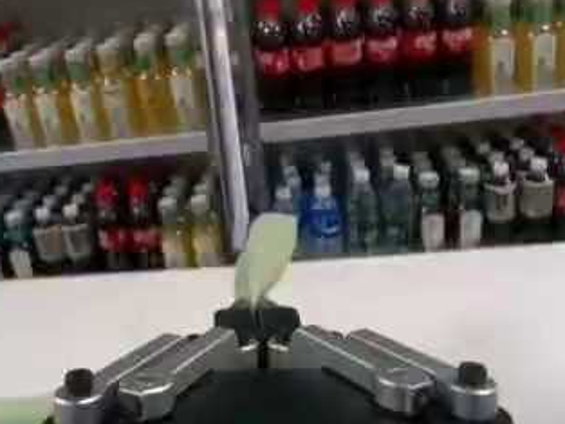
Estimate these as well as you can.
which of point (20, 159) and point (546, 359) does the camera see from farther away Point (20, 159)
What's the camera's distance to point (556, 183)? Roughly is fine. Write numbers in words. One hundred twenty-five centimetres
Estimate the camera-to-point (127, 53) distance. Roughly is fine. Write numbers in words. One hundred twenty-two centimetres
